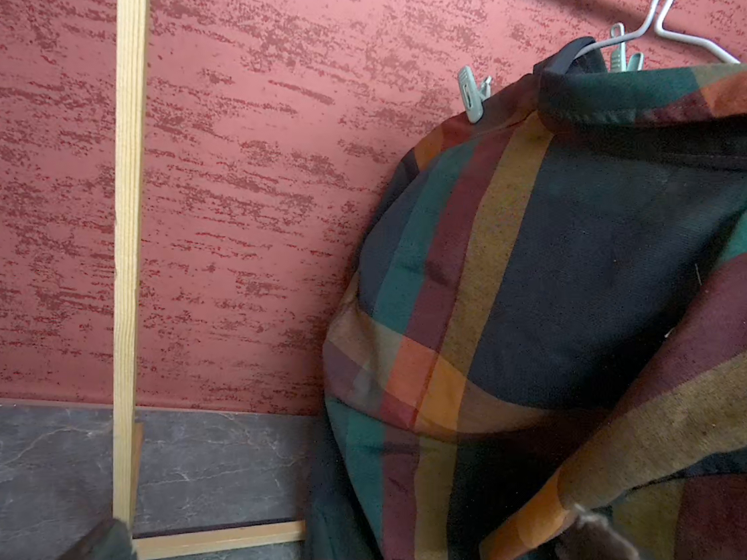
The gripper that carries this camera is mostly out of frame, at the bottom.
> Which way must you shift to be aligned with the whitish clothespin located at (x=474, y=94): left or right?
right
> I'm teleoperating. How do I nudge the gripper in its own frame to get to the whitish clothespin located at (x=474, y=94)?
102 mm to the right; 49 mm up; 338 mm forward
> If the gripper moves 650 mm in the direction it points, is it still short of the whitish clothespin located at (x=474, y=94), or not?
no
